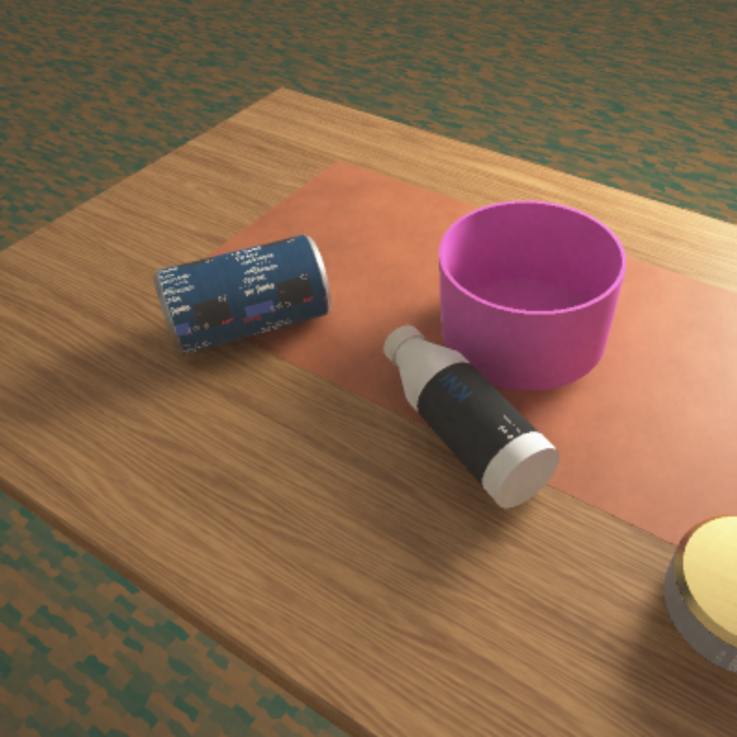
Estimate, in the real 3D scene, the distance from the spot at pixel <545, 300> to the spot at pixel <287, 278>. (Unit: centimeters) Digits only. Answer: 21.1
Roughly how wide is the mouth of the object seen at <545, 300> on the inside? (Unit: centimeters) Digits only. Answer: 13.0
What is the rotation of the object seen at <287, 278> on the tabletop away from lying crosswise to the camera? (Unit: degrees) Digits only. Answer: 19
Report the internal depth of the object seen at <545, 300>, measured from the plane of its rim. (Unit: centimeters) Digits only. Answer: 7.4
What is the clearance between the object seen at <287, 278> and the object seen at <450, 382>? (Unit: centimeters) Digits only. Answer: 6.6
